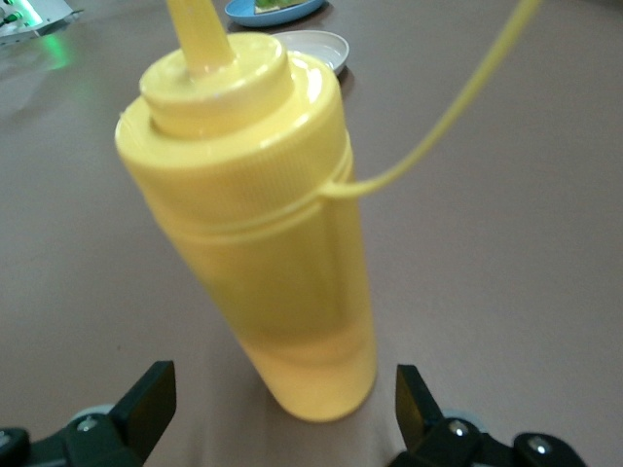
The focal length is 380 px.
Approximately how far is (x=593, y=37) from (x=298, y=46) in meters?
0.362

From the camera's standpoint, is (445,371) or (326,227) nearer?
(326,227)

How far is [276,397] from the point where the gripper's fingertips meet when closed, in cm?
3.6

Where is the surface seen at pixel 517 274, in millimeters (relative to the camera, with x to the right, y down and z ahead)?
(125, 25, 231)

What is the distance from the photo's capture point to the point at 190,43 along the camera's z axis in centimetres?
8.4

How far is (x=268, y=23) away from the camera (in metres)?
0.652

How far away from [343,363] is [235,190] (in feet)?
0.339

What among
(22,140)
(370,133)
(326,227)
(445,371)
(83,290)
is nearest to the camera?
(326,227)

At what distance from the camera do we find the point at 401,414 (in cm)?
13.9

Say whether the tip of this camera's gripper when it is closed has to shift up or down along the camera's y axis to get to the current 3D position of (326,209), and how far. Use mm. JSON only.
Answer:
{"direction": "up", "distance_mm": 67}

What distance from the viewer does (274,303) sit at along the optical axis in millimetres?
119

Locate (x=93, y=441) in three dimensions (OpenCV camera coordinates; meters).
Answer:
(-0.059, 0.055, 0.099)

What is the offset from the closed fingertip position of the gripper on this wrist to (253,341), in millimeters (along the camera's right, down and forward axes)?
(-12, -20, -23)

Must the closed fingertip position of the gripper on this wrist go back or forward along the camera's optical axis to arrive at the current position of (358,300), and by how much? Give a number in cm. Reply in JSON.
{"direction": "back", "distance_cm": 2.1}

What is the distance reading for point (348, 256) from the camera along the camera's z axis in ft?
0.402

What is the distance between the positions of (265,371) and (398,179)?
203 millimetres

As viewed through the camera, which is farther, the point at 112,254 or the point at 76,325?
the point at 112,254

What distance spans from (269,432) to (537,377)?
0.140m

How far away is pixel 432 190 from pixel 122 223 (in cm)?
27.3

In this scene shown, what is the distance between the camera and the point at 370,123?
1.245 feet

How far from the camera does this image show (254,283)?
111 mm

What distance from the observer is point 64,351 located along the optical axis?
0.835 feet

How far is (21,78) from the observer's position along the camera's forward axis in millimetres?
709

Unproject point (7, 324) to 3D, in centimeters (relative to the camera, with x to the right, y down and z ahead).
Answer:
(-23.2, 6.8, 28.2)

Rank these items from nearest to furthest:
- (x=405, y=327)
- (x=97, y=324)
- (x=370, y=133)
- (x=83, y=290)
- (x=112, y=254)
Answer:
(x=405, y=327)
(x=97, y=324)
(x=83, y=290)
(x=112, y=254)
(x=370, y=133)

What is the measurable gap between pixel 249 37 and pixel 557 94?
1.208ft

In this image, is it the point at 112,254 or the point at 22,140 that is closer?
the point at 112,254
